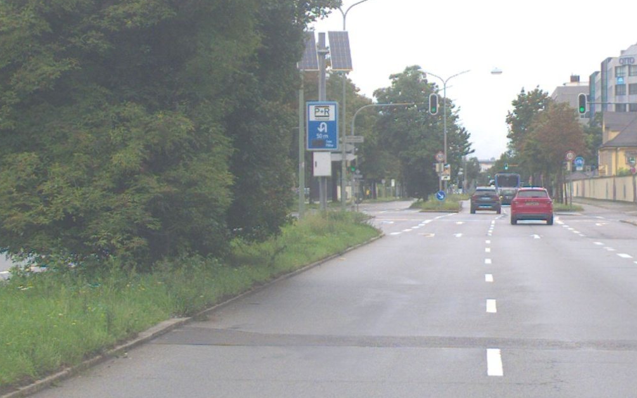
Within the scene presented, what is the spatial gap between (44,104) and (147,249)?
2.90 metres

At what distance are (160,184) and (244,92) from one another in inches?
163

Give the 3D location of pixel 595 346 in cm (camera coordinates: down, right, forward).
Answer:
(143, 270, 2112)

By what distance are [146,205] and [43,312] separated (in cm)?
543

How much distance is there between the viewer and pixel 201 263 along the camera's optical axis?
1141 inches

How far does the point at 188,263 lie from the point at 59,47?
3.21 m

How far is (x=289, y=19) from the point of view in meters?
31.5

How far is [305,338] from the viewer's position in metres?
21.7

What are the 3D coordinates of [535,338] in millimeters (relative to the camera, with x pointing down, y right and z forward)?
(1415, 2210, 22086)

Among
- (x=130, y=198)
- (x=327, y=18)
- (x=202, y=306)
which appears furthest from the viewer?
(x=327, y=18)

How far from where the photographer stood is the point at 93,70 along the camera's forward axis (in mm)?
25482

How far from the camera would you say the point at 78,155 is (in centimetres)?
2559

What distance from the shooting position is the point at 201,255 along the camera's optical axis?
28.1 m

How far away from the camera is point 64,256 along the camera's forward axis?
83.0ft

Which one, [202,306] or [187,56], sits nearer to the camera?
[202,306]

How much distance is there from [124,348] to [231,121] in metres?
8.78

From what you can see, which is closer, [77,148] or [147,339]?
[147,339]

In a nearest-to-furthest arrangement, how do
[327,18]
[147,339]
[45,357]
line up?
1. [45,357]
2. [147,339]
3. [327,18]

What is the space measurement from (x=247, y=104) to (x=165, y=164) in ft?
21.8

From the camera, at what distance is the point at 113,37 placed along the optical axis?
28600mm

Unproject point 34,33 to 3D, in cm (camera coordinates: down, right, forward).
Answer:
(-192, -332, 2549)

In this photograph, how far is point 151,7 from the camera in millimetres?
26127

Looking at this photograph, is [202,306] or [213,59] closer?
[202,306]
